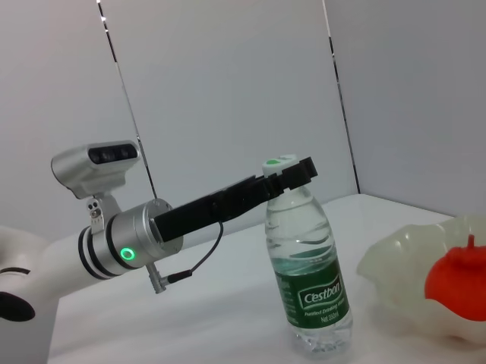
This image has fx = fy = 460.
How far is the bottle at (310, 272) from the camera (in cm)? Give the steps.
True size ≈ 5.8 cm
Endpoints: (277, 282), (339, 265)
Apparent size = √((339 - 277)² + (282 - 265)²) = 64 px
Distance from the camera = focal length · true size / apparent size = 460 · 5.8 / 64 = 41.7 cm
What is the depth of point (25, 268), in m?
0.447
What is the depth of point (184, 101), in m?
0.816
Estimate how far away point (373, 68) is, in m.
0.782
